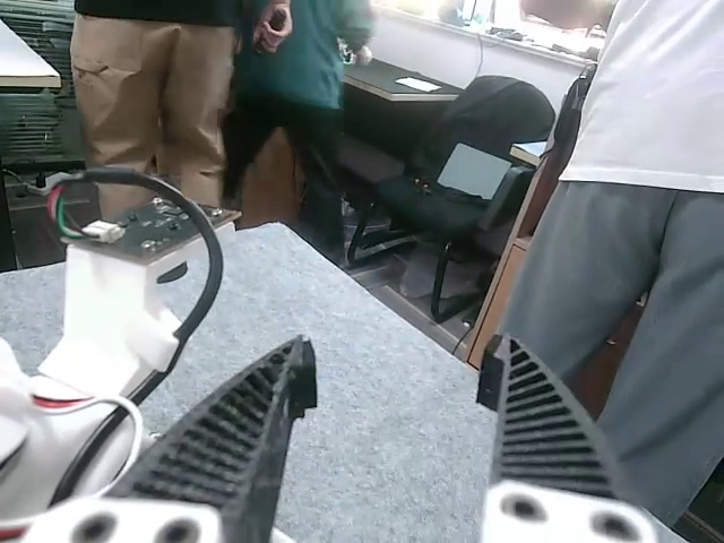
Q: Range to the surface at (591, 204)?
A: 25.5 inches
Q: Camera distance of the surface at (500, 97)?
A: 56.8 inches
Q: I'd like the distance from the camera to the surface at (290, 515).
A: 15.3 inches
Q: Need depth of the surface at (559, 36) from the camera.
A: 63.4 inches
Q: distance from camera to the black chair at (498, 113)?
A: 57.1 inches
